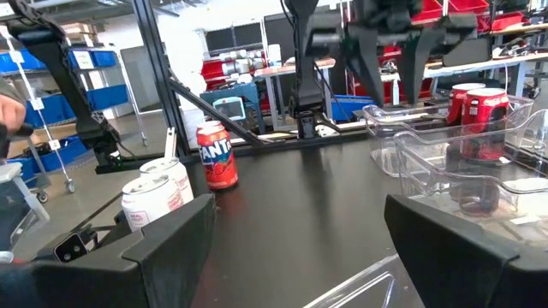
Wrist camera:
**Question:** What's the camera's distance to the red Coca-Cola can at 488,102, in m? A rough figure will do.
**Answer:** The depth is 0.45 metres.

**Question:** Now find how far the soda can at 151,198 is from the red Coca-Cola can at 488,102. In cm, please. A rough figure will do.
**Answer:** My estimate is 53 centimetres.

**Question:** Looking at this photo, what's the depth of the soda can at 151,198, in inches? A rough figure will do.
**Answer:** Approximately 12 inches.

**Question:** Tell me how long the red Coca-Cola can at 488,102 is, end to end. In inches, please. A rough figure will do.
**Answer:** My estimate is 5 inches.

